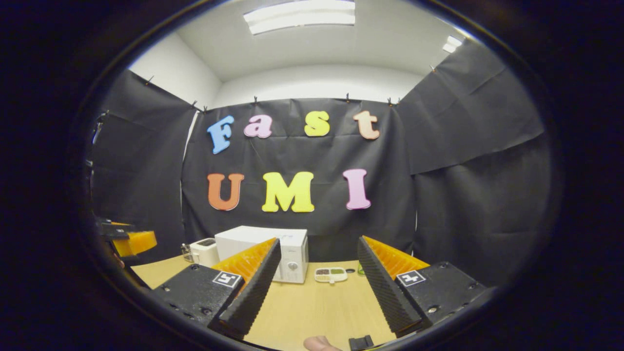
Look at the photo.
> From this vantage point, how far off is the microwave oven near [296, 257]?
Depth: 59.4 centimetres.
> Next, the distance between the microwave oven near [296, 257] and point [303, 152].
That's roughly 81.8 centimetres.
> Any idea how far point [242, 92] is from point [275, 134]?
Around 110.1 centimetres, point to point.
> Which has the lower depth value, point [242, 92] or point [347, 223]?
Point [347, 223].
> From where the camera sits, does point [275, 134] lie nearer than point [291, 243]? Write 1 for yes and 0 for no.
0
